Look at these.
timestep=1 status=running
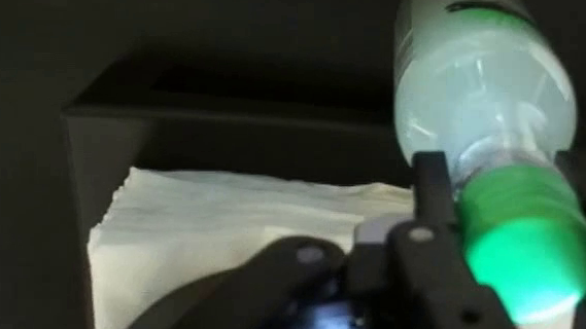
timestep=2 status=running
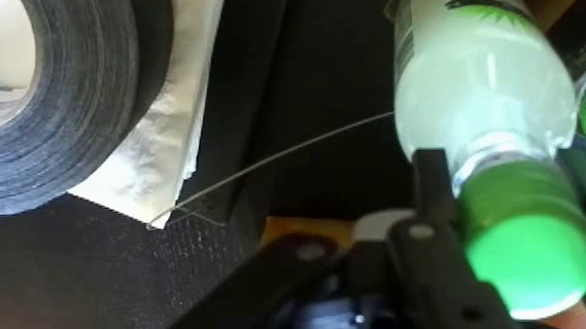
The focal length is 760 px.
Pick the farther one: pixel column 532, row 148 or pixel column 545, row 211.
pixel column 532, row 148
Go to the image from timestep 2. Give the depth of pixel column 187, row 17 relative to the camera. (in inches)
12.9
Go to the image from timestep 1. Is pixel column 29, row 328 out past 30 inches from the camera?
Nope
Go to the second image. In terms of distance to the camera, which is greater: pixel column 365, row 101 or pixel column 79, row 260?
pixel column 79, row 260
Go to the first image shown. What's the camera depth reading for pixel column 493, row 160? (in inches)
6.3
